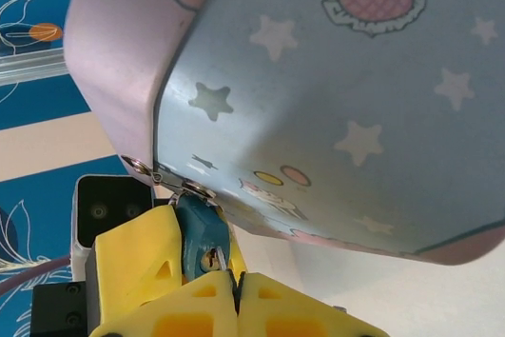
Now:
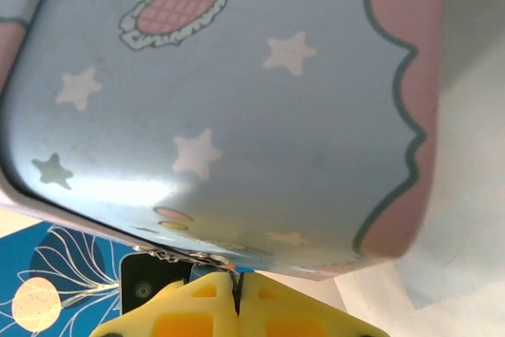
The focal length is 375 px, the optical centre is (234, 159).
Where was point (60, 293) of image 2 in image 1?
out of view
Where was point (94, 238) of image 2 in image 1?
[10, 216]
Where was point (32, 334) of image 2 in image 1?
out of view
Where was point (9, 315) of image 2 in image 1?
out of view
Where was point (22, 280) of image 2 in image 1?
out of view
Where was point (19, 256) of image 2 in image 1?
out of view
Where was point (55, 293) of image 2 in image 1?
out of view
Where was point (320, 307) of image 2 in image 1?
on the gripper
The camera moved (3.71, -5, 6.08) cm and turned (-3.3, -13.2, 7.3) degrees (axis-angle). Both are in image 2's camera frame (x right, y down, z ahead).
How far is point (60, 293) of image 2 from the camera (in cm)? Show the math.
Match in image 1: out of view, so can't triangulate
Depth by eye ≈ 74.3 cm
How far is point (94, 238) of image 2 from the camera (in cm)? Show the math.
Match in image 1: (10, 216)
Lens distortion: small
With the camera's turn undone = (10, 216) rotated by (3.3, 13.2, -7.3) degrees = (122, 209)
Shift in y = 209 - 238 = -29 px
Pixels from centre = 209 - 159 = 50 px
Depth = (focal length × move down - pixels from centre × move ahead) / shift = (375 × (-5) - 50 × 6.08) / (-29) = (-1875 - 304) / (-29) = -2179 / (-29) = 75.1 cm
